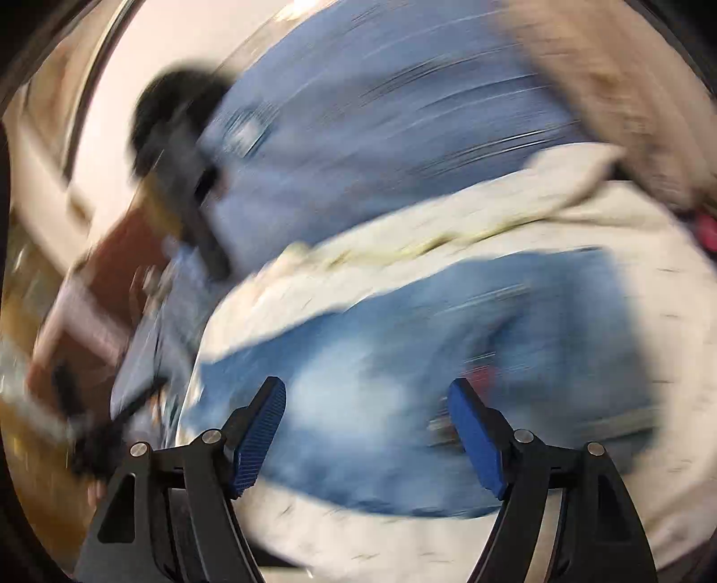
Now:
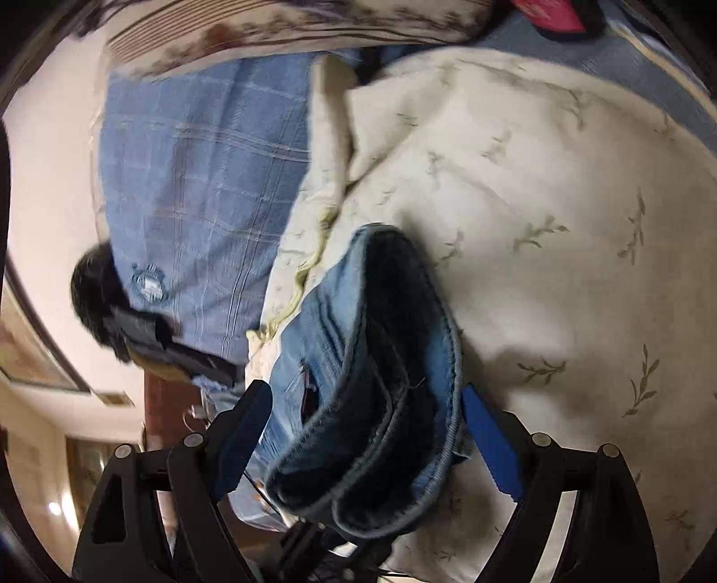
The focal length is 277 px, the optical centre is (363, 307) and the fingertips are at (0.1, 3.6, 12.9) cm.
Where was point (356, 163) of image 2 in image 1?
[591, 211]
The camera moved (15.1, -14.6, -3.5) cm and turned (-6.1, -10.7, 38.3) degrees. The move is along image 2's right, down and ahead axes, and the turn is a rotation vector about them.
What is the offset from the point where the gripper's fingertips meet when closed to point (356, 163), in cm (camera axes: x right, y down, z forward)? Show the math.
Match in image 1: (591, 211)
Lens distortion: too large to triangulate
Depth ≈ 19.7 cm
Right of the camera ≈ -0.6 cm
Down from the camera ≈ -11.4 cm
From the fingertips = (right, down, depth) - fingertips = (-0.6, -11.4, 19.7) - (0.1, 3.6, 12.9) = (-0.7, -15.0, 6.8) cm
If I closed now, would that point be between the fingertips? no
